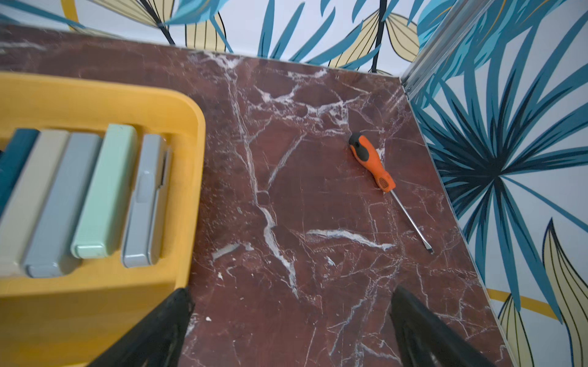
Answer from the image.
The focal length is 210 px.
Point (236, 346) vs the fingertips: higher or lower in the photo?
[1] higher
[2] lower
[2]
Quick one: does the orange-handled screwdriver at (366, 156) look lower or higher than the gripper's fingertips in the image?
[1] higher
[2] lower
[1]
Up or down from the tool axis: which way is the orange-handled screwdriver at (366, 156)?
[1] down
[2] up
[1]
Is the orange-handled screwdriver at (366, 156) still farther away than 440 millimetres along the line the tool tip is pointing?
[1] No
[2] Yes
[1]
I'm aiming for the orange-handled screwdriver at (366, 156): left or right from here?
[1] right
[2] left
[1]
